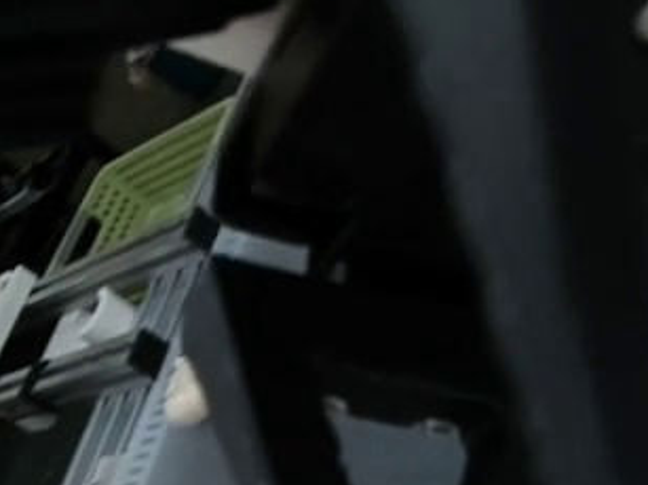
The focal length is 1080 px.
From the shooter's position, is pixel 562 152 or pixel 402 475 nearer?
pixel 562 152

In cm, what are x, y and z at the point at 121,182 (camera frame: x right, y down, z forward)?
(-23.2, -7.0, 122.8)

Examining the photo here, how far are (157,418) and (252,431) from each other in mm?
580

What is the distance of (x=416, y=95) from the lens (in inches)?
5.09

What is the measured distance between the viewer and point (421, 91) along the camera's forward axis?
0.425 ft

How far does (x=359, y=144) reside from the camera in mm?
137

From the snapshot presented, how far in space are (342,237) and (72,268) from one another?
2.706 feet

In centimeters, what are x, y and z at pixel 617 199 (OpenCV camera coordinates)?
(2.4, -0.4, 8.5)

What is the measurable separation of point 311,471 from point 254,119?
0.161 feet

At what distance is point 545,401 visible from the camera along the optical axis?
0.286 feet

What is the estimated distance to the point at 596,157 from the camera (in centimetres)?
8.5

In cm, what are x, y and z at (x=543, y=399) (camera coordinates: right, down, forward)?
(1.8, 1.3, 8.8)

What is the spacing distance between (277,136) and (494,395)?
57 mm

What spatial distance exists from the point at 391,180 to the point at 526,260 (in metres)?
0.056

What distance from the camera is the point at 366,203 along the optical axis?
0.487ft

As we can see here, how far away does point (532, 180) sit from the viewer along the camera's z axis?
87 mm

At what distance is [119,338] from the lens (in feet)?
2.598

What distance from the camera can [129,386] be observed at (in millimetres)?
778

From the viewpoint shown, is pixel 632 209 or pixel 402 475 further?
pixel 402 475
